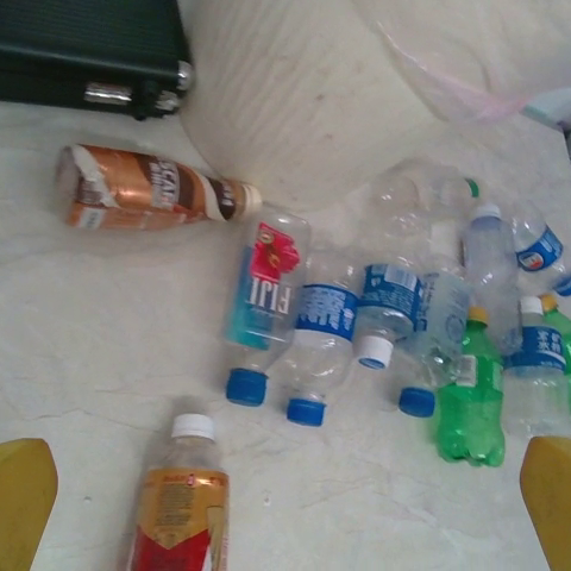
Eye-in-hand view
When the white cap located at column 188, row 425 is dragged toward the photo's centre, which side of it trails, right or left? left
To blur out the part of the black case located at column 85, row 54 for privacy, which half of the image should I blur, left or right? left
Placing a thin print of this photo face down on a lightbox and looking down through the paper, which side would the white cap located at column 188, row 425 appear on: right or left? right
